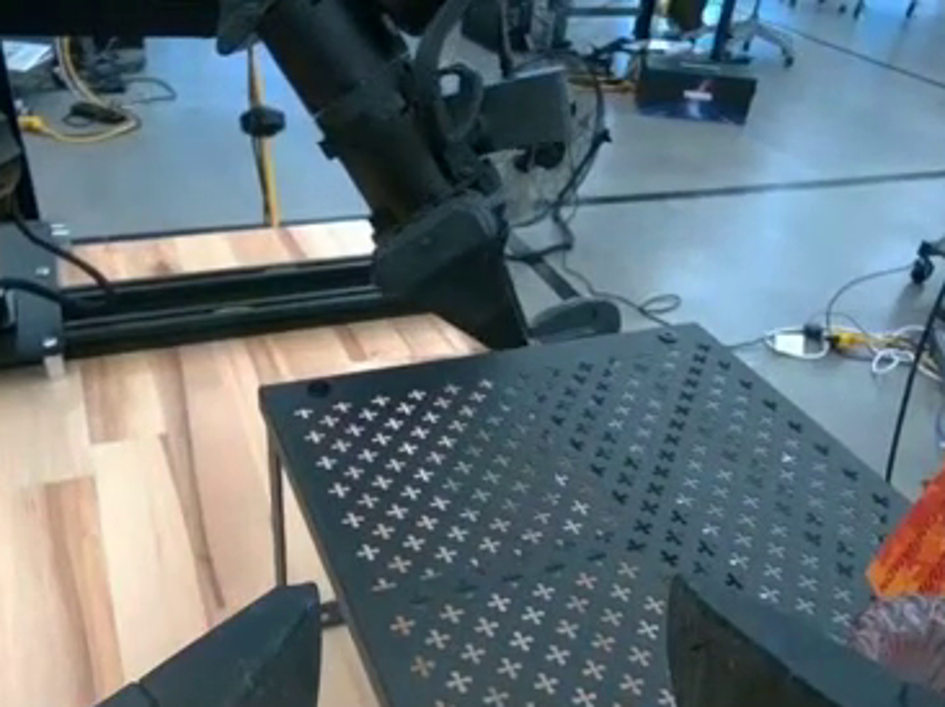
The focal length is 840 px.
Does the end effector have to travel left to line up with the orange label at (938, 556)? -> no
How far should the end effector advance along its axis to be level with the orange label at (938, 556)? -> 8.5 cm
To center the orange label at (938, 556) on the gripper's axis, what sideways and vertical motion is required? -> right: 11.3 cm, down: 3.5 cm
